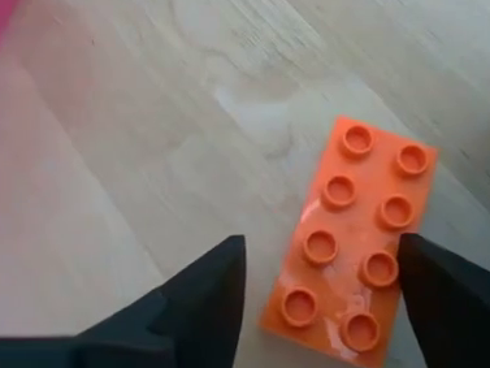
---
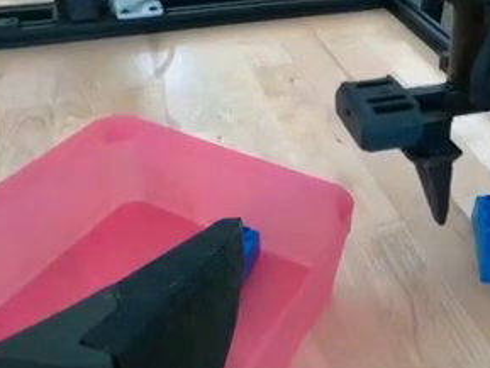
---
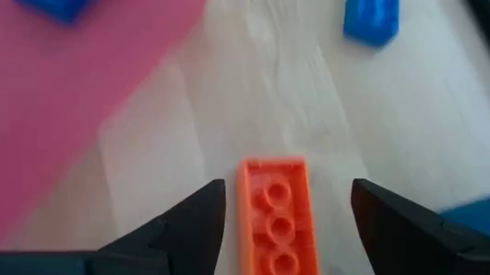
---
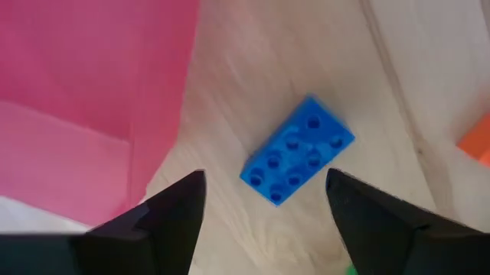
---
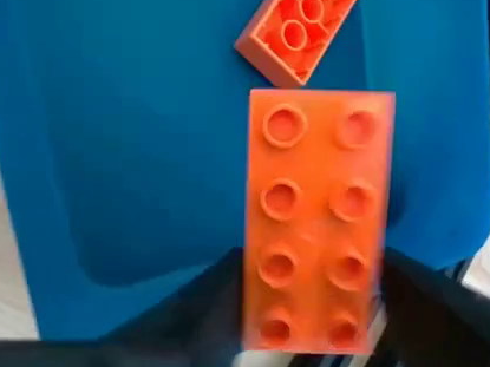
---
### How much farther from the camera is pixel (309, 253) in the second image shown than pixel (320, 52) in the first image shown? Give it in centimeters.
20.4 cm

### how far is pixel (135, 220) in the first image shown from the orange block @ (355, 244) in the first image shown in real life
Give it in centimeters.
6.5 cm

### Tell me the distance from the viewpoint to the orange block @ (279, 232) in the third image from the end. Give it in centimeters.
13.6 cm

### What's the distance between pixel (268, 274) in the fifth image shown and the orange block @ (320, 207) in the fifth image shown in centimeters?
2.1 cm

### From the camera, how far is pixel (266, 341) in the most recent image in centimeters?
9.6 cm

